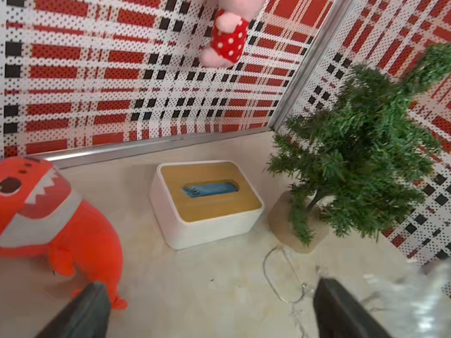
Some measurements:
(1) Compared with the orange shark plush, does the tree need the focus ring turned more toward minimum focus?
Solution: No
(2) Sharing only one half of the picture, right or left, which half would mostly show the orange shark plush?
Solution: Left
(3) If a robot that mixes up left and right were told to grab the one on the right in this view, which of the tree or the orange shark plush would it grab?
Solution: The orange shark plush
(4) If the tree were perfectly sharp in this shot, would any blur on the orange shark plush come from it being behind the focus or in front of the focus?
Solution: In front of the focus
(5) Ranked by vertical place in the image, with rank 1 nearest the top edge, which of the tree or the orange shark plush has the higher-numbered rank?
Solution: The orange shark plush
